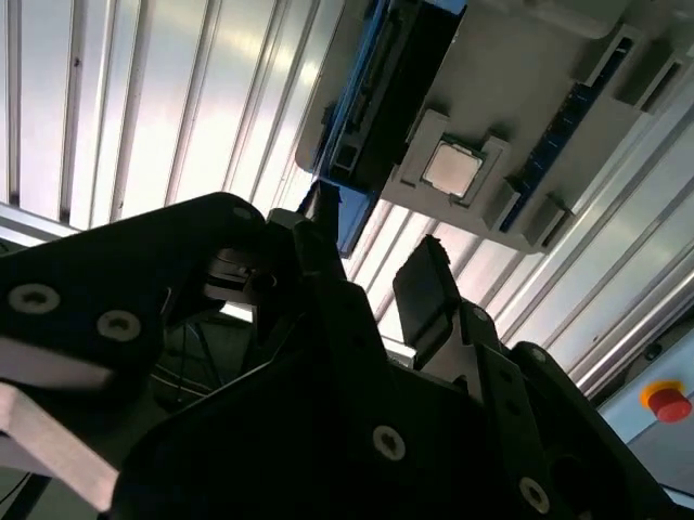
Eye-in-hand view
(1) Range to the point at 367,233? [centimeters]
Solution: It's roughly 35 centimeters from the lens.
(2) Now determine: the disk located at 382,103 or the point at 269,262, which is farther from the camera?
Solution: Probably the disk located at 382,103.
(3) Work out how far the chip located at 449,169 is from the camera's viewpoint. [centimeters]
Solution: Its depth is about 30 centimeters.
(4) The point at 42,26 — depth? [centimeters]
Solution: Estimated at 28 centimeters.
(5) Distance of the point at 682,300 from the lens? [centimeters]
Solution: 37 centimeters.
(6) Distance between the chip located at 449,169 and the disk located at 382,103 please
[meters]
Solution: ~0.17 meters
